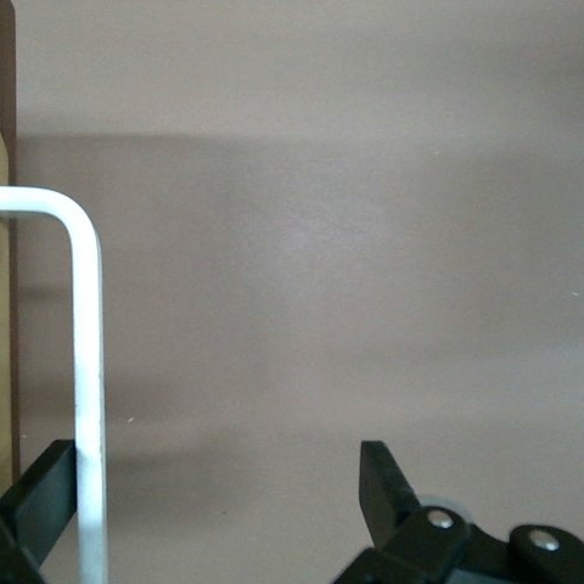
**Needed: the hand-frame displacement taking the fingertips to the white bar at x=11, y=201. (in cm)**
6.0 centimeters to the left, 9.2 centimeters up, 1.8 centimeters back

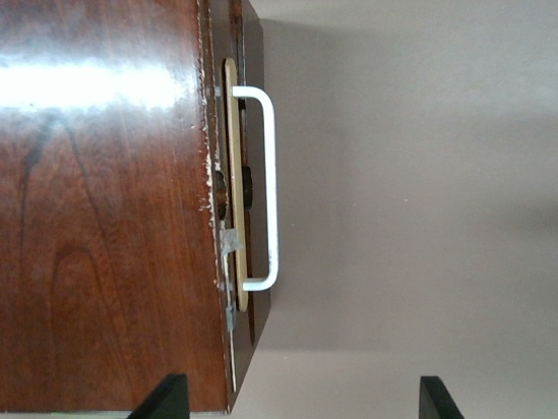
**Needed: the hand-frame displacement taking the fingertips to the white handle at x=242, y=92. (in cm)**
5.6 centimeters to the left, 16.9 centimeters up, 15.2 centimeters forward

